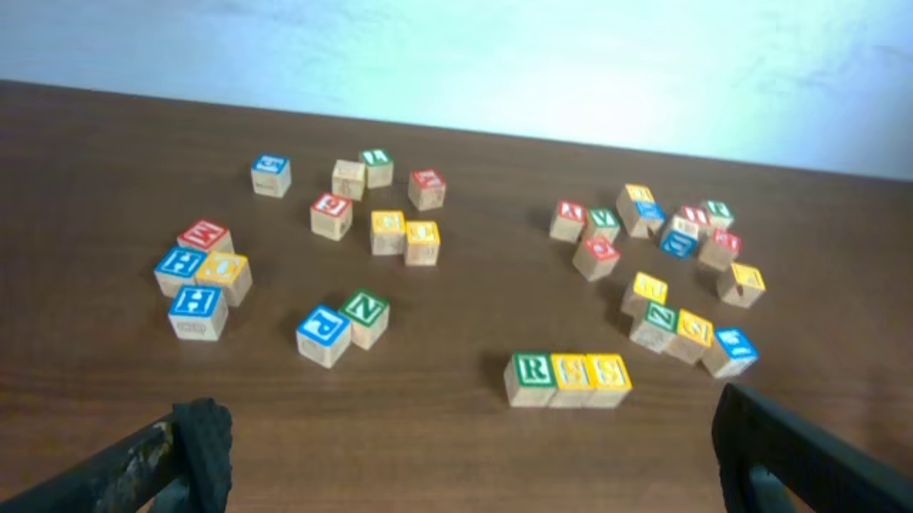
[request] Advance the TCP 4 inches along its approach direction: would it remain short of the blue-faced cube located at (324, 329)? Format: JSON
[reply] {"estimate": true}
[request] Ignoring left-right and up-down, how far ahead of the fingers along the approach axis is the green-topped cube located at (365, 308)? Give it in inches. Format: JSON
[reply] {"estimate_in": 9.5}
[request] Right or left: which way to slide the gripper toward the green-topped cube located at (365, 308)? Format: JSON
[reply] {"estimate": "left"}
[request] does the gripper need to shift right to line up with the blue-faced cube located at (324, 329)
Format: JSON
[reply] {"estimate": false}
